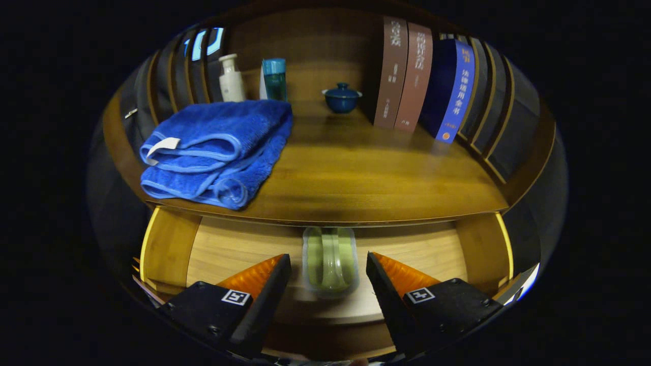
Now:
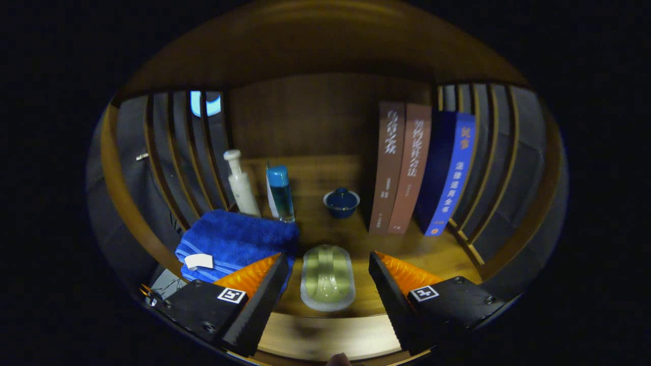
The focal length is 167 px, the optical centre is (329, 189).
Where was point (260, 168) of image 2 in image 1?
[254, 76]
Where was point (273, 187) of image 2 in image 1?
[269, 75]
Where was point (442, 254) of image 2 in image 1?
[460, 161]
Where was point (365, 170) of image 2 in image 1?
[367, 79]
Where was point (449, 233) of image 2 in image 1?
[461, 146]
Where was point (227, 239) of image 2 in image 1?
[205, 121]
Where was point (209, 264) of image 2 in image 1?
[173, 145]
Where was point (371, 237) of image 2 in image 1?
[377, 132]
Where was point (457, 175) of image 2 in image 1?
[465, 80]
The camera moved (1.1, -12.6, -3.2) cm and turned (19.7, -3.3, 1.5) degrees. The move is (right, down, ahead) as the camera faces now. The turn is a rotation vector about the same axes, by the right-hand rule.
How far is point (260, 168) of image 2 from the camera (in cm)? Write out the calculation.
In image 1: (254, 76)
Lens distortion: too large to triangulate
Estimated depth: about 41.4 cm
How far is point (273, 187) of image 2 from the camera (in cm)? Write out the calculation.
In image 1: (269, 75)
Lens distortion: too large to triangulate
Estimated depth: about 29.2 cm
